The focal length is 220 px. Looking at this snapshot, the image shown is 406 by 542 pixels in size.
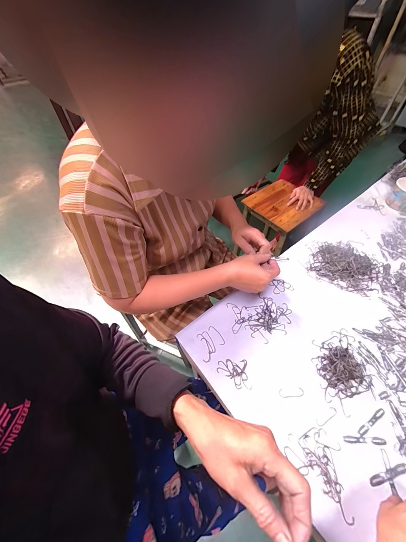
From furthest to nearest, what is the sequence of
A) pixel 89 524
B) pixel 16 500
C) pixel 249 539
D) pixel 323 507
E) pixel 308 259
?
pixel 249 539
pixel 308 259
pixel 323 507
pixel 89 524
pixel 16 500

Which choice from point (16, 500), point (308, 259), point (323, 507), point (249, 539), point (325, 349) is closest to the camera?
point (16, 500)

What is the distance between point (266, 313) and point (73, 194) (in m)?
0.436

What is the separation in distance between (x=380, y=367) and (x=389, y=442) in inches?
4.87

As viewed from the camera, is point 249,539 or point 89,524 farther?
point 249,539

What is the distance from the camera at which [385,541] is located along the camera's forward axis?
9.29 inches

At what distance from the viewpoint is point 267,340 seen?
0.472 metres

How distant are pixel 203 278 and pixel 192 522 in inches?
21.15

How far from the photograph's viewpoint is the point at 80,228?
0.984 ft

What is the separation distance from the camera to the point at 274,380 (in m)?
0.425

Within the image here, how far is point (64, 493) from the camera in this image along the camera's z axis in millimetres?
206

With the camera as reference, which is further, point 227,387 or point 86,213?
point 227,387

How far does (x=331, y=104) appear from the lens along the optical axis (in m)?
0.784

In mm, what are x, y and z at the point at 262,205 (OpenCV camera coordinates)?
(280, -307, 1017)

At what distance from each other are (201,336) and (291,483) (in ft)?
1.001

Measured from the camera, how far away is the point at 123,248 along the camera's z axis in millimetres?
332

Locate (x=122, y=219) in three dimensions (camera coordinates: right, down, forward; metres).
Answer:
(-0.113, -0.072, 0.303)

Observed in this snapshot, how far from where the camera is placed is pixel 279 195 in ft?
3.463

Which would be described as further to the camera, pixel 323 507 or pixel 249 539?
pixel 249 539

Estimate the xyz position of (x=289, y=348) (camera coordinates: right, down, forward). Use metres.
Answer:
(0.184, 0.163, 0.460)

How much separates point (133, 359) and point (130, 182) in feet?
0.829

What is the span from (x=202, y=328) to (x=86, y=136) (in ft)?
1.303

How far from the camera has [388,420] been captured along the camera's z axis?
1.245 ft
